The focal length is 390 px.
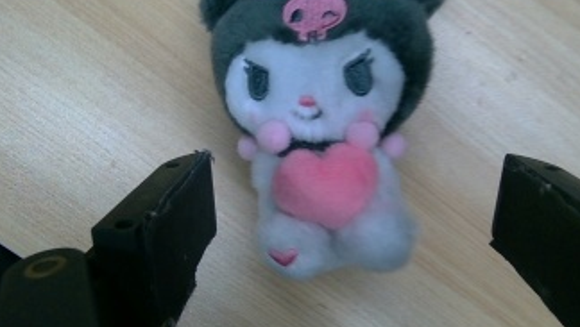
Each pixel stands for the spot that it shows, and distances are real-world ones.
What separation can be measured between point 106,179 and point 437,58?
14.5cm

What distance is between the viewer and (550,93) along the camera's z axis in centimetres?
15.9

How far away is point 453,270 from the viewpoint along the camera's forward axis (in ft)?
0.532

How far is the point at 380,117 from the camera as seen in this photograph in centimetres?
11.7

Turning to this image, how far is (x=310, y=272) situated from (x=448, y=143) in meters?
0.085

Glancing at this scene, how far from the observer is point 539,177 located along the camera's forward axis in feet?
0.260

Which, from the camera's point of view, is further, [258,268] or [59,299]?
[258,268]

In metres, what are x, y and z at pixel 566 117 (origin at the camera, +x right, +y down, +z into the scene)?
(0.121, -0.020, 0.159)

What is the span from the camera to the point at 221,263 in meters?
0.163

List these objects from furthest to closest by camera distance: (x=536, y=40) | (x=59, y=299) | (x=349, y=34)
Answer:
1. (x=536, y=40)
2. (x=349, y=34)
3. (x=59, y=299)

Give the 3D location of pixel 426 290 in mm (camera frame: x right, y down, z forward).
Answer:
(59, 55, 163)

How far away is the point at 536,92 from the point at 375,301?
114 millimetres

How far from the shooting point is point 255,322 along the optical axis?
16.4 centimetres

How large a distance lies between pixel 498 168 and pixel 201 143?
0.126 metres

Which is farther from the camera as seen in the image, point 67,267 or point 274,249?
point 274,249

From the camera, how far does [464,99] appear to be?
16.0cm

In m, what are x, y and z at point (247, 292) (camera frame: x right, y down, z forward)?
(-0.017, 0.054, 0.164)

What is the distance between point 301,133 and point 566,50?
12.9cm

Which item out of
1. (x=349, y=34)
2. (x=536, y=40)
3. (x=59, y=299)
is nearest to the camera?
(x=59, y=299)

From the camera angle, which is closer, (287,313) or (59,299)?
(59,299)

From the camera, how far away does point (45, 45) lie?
0.528 feet

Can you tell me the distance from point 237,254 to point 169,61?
0.083 m

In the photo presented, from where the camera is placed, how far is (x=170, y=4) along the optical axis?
0.160 meters
